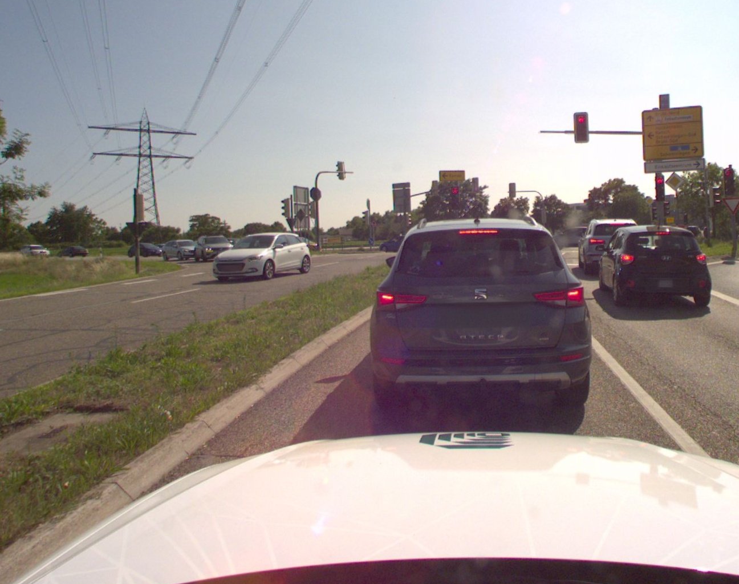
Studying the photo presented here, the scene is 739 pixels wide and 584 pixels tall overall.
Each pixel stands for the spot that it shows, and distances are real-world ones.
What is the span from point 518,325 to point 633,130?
2254 cm

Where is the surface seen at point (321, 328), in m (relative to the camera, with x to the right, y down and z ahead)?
(-0.58, 0.47, 7.94)

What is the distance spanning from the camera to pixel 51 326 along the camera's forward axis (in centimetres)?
998

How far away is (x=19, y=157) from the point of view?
1502cm

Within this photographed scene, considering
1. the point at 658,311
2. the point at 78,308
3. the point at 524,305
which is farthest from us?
the point at 78,308

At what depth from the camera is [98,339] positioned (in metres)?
8.67

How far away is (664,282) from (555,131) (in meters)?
16.6

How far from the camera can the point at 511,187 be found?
161ft

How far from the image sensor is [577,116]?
2292 centimetres

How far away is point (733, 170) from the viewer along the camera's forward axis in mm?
58025

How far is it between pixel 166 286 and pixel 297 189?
63.5 feet

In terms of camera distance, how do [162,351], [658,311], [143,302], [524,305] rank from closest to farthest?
[524,305], [162,351], [658,311], [143,302]

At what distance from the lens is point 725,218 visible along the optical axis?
61314mm

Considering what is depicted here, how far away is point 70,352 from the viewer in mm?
7834

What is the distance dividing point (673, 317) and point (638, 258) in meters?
1.44

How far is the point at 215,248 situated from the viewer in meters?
35.4

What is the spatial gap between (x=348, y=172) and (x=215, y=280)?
24.2 m

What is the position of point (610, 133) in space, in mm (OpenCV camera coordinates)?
(10950, -6973, 22943)

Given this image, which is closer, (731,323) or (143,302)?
(731,323)

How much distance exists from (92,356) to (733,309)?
9.58 m

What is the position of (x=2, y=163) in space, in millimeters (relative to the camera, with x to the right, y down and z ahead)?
(-8840, -3231, 14995)

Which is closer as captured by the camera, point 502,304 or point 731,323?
point 502,304

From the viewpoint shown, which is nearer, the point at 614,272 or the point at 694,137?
the point at 614,272
